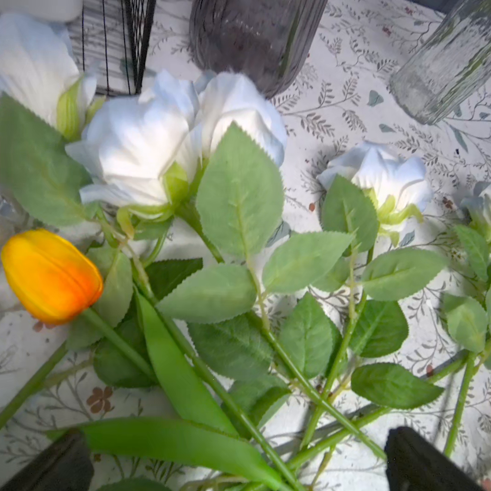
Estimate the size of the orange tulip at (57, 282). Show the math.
Physical size ~ 4.3 cm
Opposite edges: (21, 233), (80, 313)
Size in the image = sqrt((80 - 21)**2 + (313 - 233)**2) = 99 px
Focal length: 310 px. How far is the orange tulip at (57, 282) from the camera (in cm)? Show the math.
Distance = focal length * physical size / size in the image = 310 * 4.3 / 99 = 13.5 cm
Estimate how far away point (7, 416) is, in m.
0.142
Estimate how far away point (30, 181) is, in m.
0.149
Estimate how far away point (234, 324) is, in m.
0.192
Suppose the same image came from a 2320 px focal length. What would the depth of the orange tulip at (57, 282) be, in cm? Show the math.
Distance = focal length * physical size / size in the image = 2320 * 4.3 / 99 = 100.8 cm
